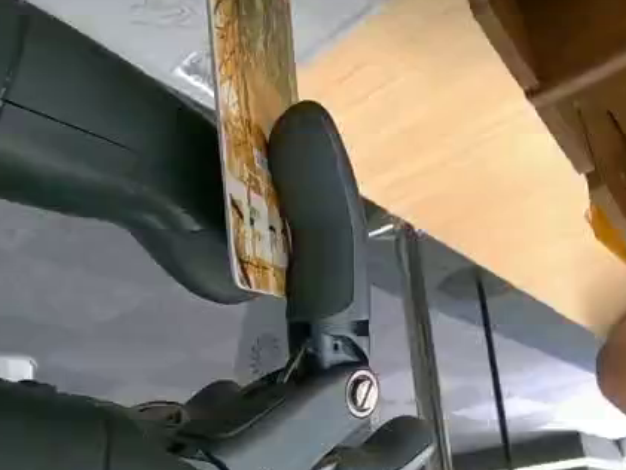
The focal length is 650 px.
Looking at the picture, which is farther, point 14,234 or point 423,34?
point 14,234

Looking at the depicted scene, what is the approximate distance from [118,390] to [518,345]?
81.98 inches

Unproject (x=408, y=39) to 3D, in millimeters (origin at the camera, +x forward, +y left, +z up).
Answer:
(275, -39, 81)

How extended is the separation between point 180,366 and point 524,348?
168.6 centimetres

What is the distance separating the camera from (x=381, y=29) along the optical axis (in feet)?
0.882

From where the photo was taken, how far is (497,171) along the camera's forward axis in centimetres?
35.9

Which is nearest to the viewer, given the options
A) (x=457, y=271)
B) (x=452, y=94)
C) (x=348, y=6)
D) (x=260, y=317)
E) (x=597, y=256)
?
(x=348, y=6)

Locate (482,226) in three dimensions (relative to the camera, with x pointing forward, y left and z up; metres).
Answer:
(0.407, -0.106, 0.005)

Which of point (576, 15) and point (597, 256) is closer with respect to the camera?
point (576, 15)

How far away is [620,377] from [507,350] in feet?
9.011

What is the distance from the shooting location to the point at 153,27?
8.49 inches

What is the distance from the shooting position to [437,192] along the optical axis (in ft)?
1.219

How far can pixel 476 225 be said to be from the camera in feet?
1.327

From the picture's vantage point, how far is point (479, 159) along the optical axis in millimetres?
349

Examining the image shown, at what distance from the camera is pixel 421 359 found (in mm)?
1561

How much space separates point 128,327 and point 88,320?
16.8 cm

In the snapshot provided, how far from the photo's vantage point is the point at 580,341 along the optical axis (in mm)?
3109
